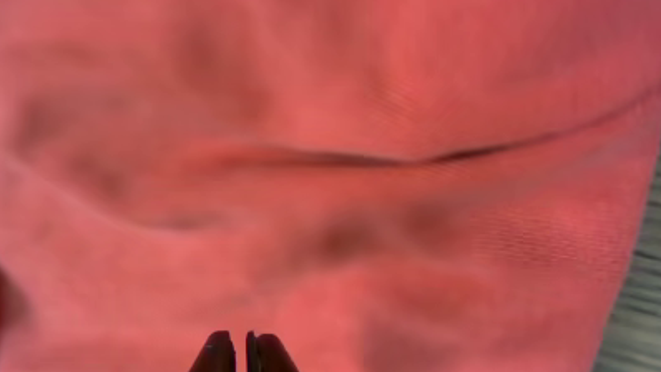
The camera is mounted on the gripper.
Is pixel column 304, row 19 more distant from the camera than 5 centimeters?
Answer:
yes
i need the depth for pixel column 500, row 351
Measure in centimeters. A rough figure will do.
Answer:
It's about 13 centimeters away.
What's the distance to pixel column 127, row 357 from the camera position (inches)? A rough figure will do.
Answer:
7 inches.
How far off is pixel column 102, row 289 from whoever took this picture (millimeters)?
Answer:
Roughly 167 millimeters from the viewpoint.
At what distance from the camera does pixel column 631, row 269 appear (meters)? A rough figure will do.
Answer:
Its depth is about 0.12 meters.
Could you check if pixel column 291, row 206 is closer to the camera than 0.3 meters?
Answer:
yes
